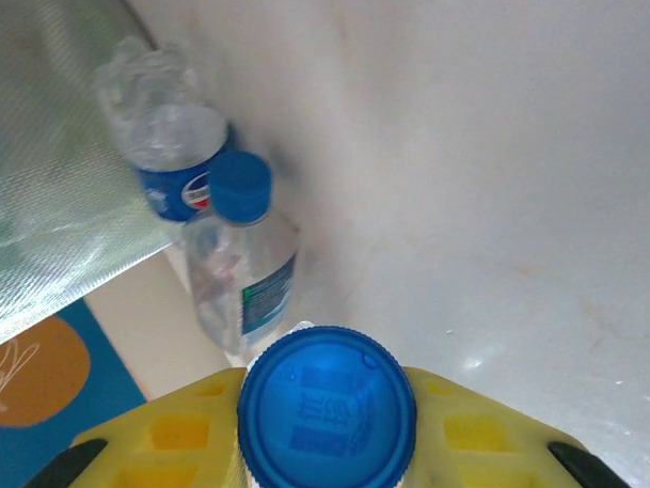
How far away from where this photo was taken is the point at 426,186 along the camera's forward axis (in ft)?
0.473

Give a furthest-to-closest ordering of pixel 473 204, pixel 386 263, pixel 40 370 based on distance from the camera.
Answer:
1. pixel 40 370
2. pixel 386 263
3. pixel 473 204

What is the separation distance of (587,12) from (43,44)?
0.276 metres

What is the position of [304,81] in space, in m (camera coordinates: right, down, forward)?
(-0.008, -0.065, 0.169)

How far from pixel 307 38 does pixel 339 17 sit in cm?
2.1

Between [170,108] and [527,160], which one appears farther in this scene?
[170,108]

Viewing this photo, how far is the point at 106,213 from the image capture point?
0.878 feet

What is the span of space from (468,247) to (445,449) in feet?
0.297

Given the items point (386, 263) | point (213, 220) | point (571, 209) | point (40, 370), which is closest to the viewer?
point (571, 209)

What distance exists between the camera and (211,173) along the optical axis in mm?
192

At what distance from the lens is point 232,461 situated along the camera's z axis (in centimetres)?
6.8

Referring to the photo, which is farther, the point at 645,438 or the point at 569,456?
the point at 645,438

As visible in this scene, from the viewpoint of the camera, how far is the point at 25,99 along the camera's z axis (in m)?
0.229

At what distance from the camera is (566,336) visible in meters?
0.128

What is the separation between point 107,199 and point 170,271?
438 mm

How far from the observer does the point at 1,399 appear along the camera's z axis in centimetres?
55.7

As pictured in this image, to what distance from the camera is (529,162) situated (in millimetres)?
111

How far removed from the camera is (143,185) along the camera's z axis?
22.6cm

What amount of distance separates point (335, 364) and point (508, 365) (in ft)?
0.341

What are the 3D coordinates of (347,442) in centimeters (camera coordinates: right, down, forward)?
(0.4, 3.3, 7.0)

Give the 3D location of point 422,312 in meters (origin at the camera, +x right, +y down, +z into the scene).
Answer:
(0.042, 0.029, 0.181)

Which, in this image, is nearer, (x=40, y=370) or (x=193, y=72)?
(x=193, y=72)

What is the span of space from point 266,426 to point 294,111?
145mm
